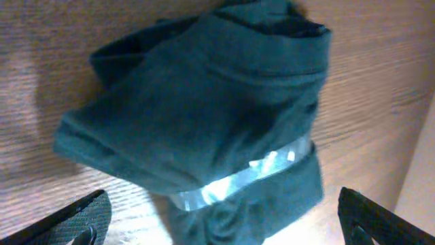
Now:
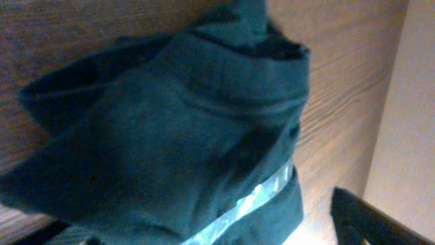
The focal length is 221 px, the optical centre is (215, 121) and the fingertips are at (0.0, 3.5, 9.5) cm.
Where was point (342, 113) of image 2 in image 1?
[380, 121]
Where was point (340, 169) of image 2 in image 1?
[372, 178]
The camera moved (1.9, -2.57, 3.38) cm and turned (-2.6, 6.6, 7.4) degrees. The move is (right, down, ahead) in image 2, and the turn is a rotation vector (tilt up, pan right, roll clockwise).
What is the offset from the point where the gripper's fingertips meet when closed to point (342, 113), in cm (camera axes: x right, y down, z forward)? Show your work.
In image 1: (380, 121)
Lens distortion: small
Corrected for the turn = (380, 121) rotated by (2.6, -6.6, -7.4) degrees = (342, 93)
Disparity in y = 93 - 113 = -20 px
Pixels from centre = 93 - 121 = -28 px
Depth = (focal length * move down - pixels from centre * move ahead) / disparity = (221 * (-2.57) - (-28) * 3.38) / (-20) = (-567.97 - (-94.64)) / (-20) = -473.33 / (-20) = 23.7 cm
Right of the camera = (x - centre x) * depth / focal length = (342 - 215) * 23.7 / 221 = 13.6 cm
Down from the camera = (y - centre y) * depth / focal length = (113 - 121) * 23.7 / 221 = -0.9 cm
Offset = (right, down, depth) - fingertips = (13.6, -0.9, 23.7) - (0.0, 3.5, 9.5) = (13.6, -4.4, 14.2) cm
Between the fingers? no
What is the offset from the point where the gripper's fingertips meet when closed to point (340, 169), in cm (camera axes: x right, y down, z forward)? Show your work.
In image 1: (372, 178)
Lens distortion: small
Corrected for the turn = (372, 178) rotated by (2.6, -6.6, -7.4) degrees = (340, 146)
Disparity in y = 146 - 169 = -23 px
Pixels from centre = 146 - 121 = 25 px
Depth = (focal length * move down - pixels from centre * move ahead) / disparity = (221 * (-2.57) - 25 * 3.38) / (-23) = (-567.97 - 84.5) / (-23) = -652.47 / (-23) = 28.4 cm
Right of the camera: about 16.3 cm
Down from the camera: about 6.2 cm
Offset = (right, down, depth) - fingertips = (16.3, 6.2, 28.4) - (0.0, 3.5, 9.5) = (16.3, 2.7, 18.9) cm
Between the fingers? no
